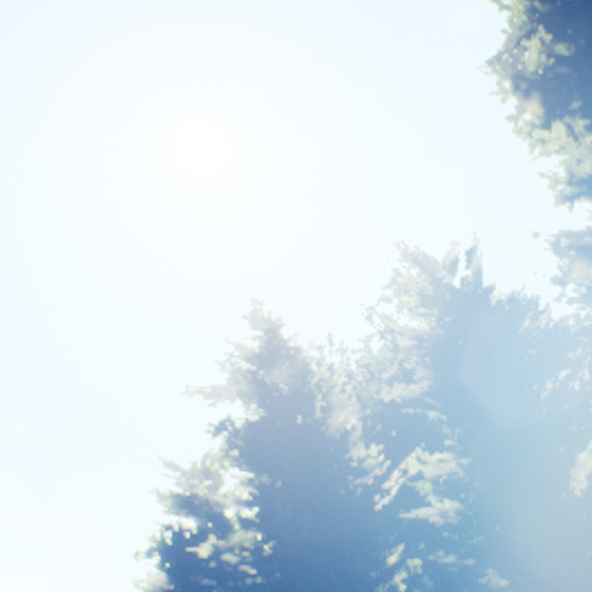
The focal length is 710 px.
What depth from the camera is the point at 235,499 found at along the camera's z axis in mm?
16574

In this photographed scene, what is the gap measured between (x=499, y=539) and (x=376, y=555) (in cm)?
2306

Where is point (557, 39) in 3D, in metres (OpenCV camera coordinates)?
(4.35, -4.28, 11.34)

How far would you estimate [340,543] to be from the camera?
591 inches

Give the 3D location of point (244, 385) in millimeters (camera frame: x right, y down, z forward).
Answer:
(-1038, 2111, 17351)

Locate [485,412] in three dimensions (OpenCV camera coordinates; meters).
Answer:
(3.43, 2.09, 12.35)

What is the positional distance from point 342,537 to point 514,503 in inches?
182

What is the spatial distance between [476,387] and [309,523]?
4.70 metres

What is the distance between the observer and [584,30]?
1108 cm

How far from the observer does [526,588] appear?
400 inches

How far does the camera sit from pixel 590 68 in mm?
10521

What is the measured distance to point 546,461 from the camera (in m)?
10.7

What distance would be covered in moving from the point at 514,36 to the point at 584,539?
8.80 metres

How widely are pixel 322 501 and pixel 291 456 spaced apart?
1255mm

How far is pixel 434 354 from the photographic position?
1270cm

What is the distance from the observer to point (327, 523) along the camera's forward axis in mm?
14728

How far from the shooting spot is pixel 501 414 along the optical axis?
11.6 metres

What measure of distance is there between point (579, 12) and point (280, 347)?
998 centimetres
